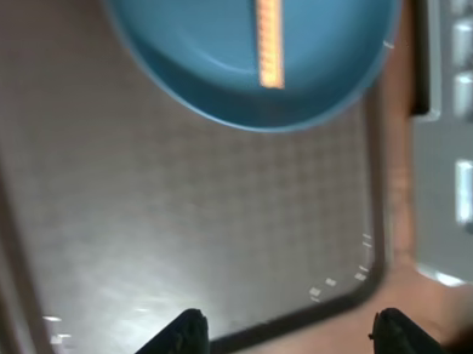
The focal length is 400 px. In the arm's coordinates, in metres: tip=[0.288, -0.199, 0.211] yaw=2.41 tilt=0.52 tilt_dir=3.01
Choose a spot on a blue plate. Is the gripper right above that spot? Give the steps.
Blue plate: at (181, 11)
Where the gripper would land: (161, 188)
Offset right in the picture: about 0.017 m
Offset up in the picture: about 0.124 m
Picture right, in the arm's axes = (cos(yaw), sin(yaw)) = (cos(2.41), sin(2.41)) = (-0.744, 0.668)
Picture up, in the arm's axes = (-sin(yaw), cos(yaw)) = (-0.668, -0.744)
Move = offset right * picture right + offset up * picture up = 0.017 * (-0.744, 0.668) + 0.124 * (-0.668, -0.744) = (-0.095, -0.081) m
Goal = tip + move = (0.288, -0.199) + (-0.095, -0.081) = (0.193, -0.280) m
Length of the move = sqrt((-0.095)^2 + (-0.081)^2) = 0.125 m
Lined up (within 0.02 m)? 0.125 >= 0.02, so no
